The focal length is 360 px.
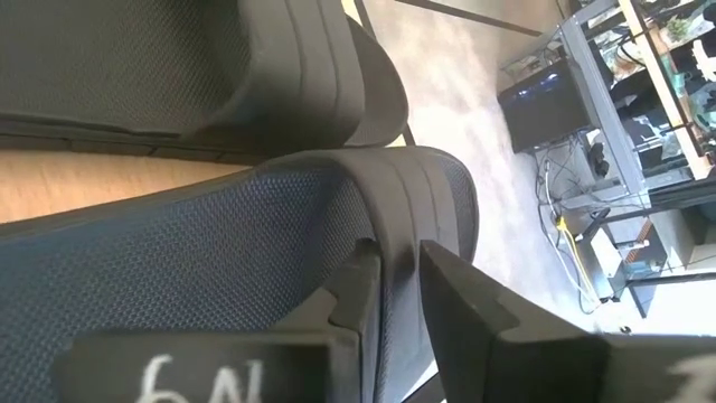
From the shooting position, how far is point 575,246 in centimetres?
257.9

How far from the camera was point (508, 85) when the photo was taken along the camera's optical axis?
262.9 cm

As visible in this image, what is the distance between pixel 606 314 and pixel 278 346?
10.953 ft

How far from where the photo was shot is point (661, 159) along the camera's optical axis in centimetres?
225.5

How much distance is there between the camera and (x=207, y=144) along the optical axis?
0.422 ft

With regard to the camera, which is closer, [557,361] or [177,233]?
[557,361]

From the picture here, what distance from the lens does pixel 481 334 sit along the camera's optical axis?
62 mm

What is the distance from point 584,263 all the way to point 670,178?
76.3 centimetres

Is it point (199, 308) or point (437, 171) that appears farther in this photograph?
point (437, 171)

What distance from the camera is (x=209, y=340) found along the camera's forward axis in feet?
0.113

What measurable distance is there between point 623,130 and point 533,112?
55.5 cm

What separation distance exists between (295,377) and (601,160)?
3011mm

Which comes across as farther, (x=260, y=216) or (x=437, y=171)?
(x=437, y=171)

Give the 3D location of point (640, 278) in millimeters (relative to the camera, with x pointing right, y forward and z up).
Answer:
(2148, 2708, -600)

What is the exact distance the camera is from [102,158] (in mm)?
116

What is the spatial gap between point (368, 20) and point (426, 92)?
48.5 centimetres

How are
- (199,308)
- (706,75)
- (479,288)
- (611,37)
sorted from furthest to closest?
(611,37) > (706,75) > (199,308) > (479,288)

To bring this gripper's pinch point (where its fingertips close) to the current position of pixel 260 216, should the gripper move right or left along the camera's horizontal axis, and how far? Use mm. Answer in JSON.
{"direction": "left", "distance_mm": 43}

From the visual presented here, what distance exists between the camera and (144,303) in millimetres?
98

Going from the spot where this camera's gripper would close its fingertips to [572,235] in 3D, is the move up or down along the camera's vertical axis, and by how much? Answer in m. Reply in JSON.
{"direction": "down", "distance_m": 0.246}

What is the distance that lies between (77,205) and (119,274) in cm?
3.3

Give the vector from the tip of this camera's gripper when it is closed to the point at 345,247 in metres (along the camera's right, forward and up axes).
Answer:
(-0.015, 0.018, 0.001)

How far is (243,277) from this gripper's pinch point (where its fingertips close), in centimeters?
4.8

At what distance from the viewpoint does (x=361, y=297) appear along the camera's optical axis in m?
0.071

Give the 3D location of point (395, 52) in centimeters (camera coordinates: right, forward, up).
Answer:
(20.3, 191.2, 77.9)

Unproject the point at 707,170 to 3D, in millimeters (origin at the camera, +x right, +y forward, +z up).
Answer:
(1980, 2020, 159)

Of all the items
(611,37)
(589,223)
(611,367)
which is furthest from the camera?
(589,223)
